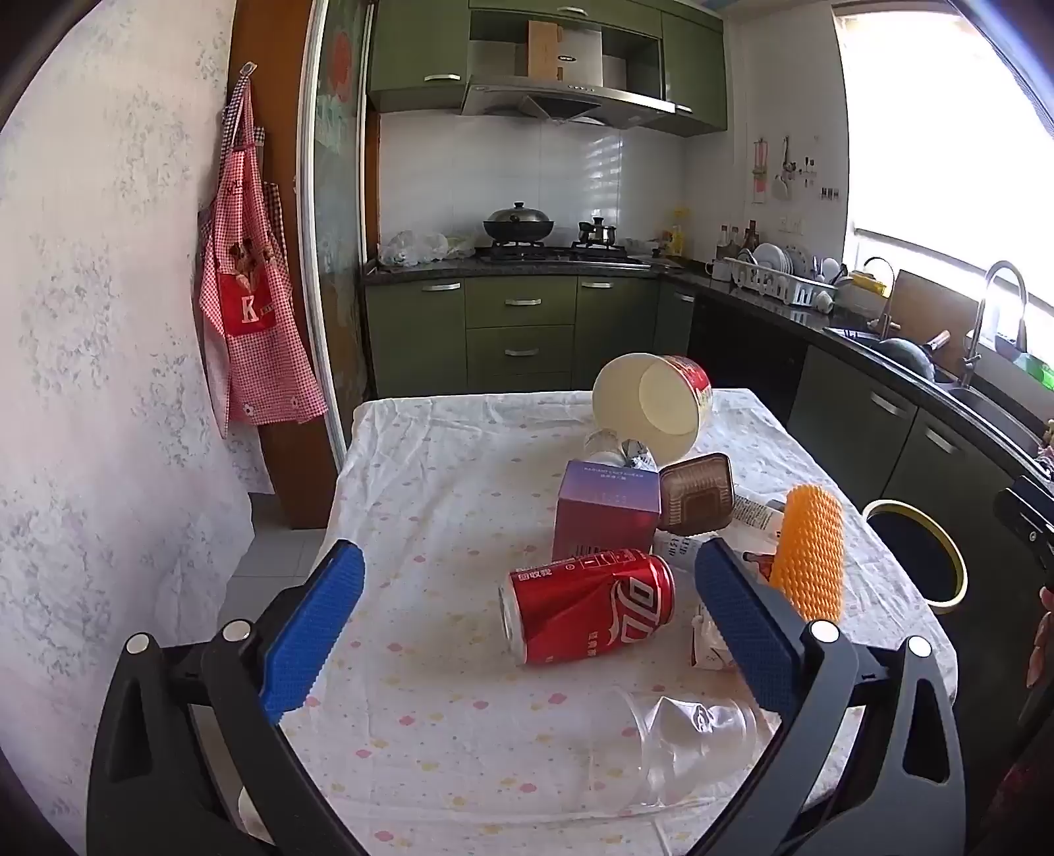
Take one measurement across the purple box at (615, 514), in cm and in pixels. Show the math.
True size ≈ 7.7 cm
Opposite edges: (556, 509), (659, 518)
Size in the image = sqrt((659 - 556)^2 + (518 - 509)^2) = 103 px
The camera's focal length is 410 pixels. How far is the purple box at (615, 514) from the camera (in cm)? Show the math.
Depth = focal length * true size / size in the image = 410 * 7.7 / 103 = 30.7 cm
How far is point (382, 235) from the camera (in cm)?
180.5
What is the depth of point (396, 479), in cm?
43.9
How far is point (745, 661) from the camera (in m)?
0.069
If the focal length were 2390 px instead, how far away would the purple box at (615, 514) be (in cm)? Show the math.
Depth = focal length * true size / size in the image = 2390 * 7.7 / 103 = 178.7 cm
